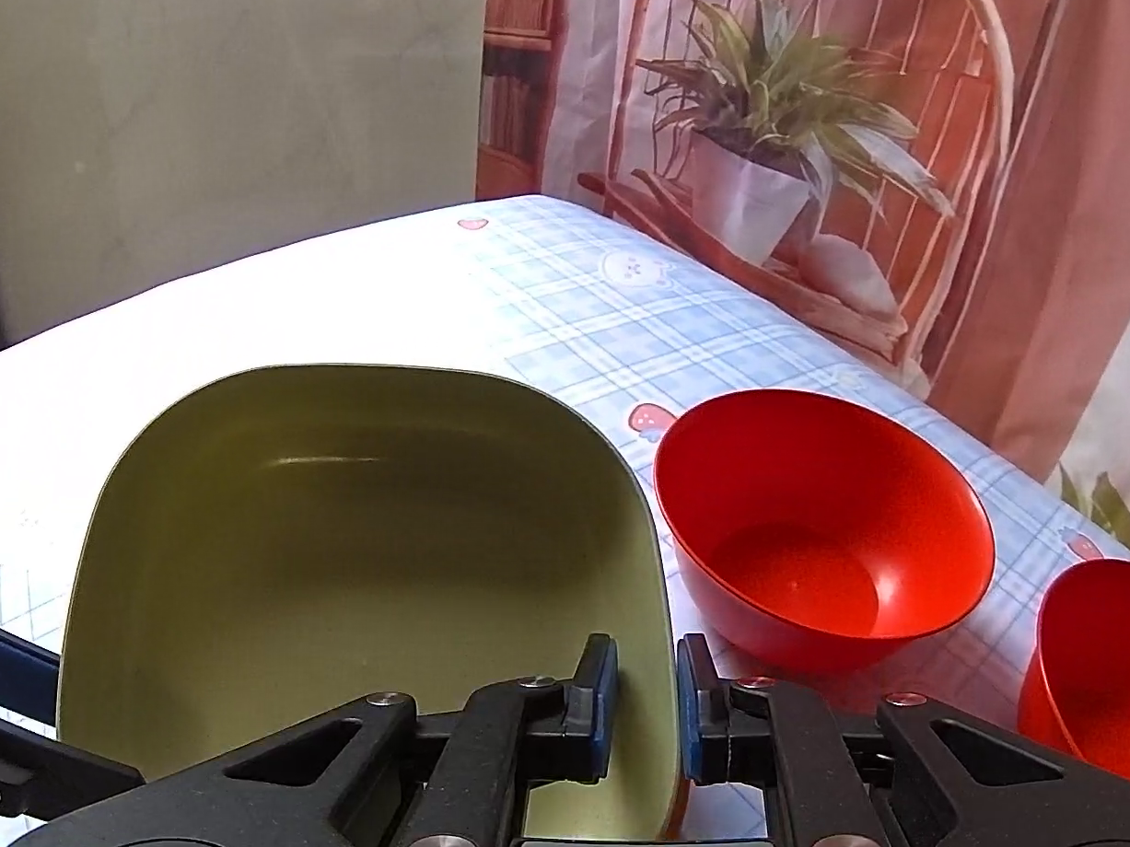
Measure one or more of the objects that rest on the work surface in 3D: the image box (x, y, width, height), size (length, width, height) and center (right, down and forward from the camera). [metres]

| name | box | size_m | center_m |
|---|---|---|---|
| red bowl | [654, 389, 340, 284] | [0.119, 0.114, 0.051] | [0.087, 0.044, 0.234] |

